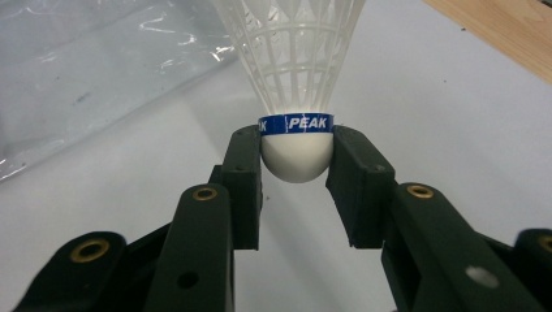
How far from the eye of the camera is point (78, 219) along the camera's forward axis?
18.5cm

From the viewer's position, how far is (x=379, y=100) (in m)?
0.205

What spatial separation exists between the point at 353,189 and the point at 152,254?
0.056 metres

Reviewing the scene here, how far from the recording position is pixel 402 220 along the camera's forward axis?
6.7cm

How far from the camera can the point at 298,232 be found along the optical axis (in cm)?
17.2

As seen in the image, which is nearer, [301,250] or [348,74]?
[301,250]

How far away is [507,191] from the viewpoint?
0.172 meters

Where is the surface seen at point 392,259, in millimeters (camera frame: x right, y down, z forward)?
(30, 27, 72)

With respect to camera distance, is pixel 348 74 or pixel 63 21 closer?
pixel 348 74

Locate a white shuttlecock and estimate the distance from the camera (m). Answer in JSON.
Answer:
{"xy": [296, 83], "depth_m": 0.095}

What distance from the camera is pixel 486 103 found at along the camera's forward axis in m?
0.198

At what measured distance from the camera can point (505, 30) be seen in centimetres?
24.8

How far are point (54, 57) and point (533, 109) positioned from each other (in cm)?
37.9

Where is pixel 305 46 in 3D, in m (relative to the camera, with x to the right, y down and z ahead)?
(0.010, -0.036, 0.092)

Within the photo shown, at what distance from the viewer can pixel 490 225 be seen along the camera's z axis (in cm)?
16.5

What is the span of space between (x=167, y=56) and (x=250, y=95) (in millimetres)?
84

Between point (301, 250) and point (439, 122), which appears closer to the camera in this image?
point (301, 250)

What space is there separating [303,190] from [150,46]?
18.3 centimetres
